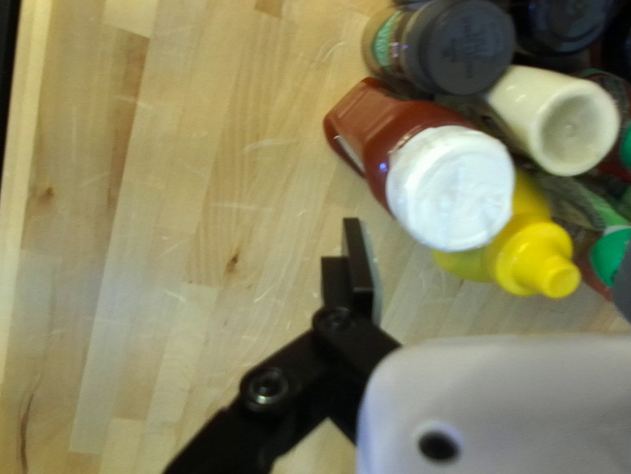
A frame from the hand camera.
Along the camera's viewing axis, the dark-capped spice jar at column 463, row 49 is 204 mm out.
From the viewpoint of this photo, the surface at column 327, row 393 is 113 mm away.
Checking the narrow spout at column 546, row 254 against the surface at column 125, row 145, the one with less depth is the narrow spout at column 546, row 254.
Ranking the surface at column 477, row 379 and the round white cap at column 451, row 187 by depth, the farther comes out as the round white cap at column 451, row 187.
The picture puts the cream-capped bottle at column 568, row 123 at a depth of 204 mm.
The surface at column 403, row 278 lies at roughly 383 mm from the camera.
